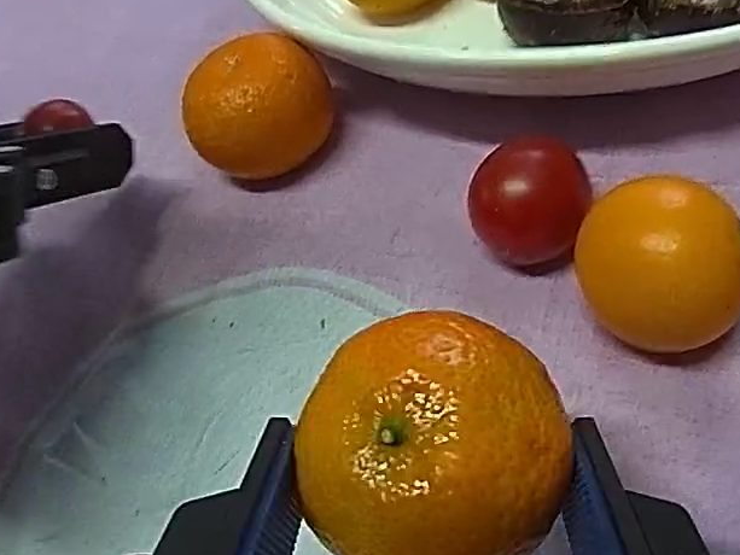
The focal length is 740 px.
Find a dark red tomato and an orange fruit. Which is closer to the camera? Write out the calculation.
Dark red tomato: pixel (534, 187), depth ≈ 17.0 cm
Orange fruit: pixel (432, 432), depth ≈ 9.9 cm
Depths: 9.9 < 17.0
Closer to the camera: orange fruit
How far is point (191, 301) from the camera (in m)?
0.203
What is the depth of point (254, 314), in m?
0.194
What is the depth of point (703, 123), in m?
0.198
